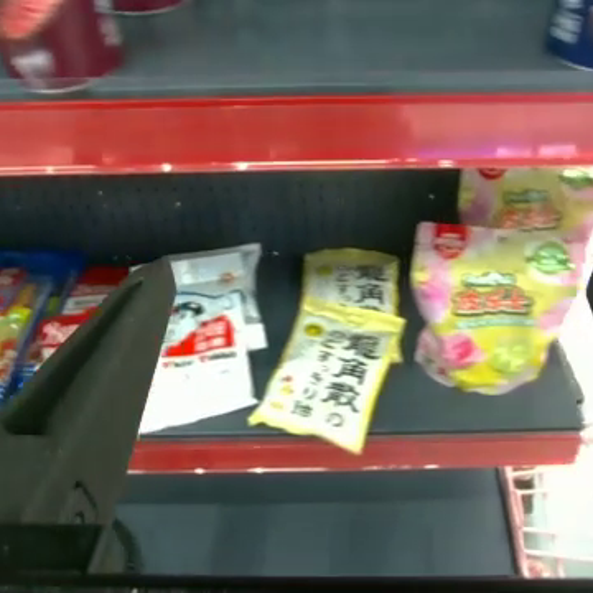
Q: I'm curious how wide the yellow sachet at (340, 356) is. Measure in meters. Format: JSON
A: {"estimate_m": 0.123}
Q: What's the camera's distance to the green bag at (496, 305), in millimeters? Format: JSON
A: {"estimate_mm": 575}
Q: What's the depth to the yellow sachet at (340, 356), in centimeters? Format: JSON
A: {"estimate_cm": 65.6}
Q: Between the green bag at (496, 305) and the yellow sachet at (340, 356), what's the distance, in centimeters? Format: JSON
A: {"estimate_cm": 19.4}
